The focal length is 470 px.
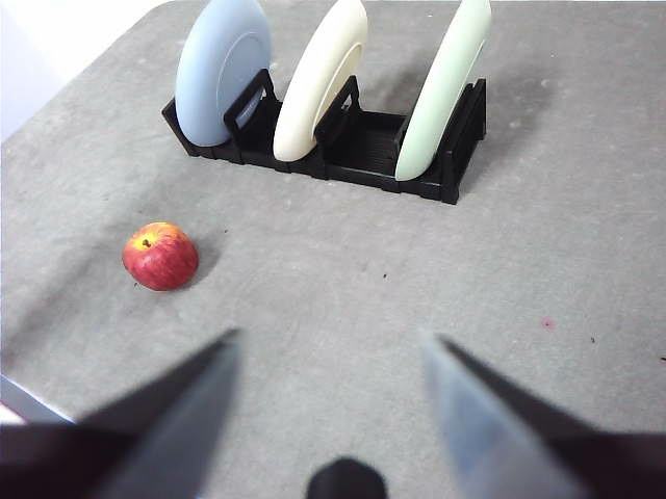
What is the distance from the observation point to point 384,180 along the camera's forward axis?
1.780 feet

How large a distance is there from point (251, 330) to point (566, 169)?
1.237 feet

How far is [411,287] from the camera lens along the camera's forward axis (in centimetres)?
47.1

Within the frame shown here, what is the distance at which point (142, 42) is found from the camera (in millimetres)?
938

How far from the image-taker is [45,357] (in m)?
0.529

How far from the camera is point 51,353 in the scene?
20.83 inches

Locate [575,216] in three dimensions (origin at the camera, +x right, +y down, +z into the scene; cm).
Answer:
(23.5, -3.1, 47.2)

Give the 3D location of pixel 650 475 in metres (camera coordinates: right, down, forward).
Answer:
(0.045, 0.033, 0.068)

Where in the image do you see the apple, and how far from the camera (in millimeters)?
[161, 257], 499 millimeters

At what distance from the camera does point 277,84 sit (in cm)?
74.0

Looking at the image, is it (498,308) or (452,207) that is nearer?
(498,308)

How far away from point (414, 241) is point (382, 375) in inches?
5.94

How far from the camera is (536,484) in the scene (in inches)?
3.41

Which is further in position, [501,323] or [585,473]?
[501,323]

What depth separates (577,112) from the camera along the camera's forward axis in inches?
21.74

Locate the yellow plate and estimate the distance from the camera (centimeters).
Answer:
[324,78], 46.0 centimeters

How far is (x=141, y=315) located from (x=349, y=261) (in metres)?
0.244

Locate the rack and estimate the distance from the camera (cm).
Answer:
[343,146], 60.9 cm

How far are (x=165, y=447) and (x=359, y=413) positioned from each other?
1.105ft

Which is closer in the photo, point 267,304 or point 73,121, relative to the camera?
point 267,304
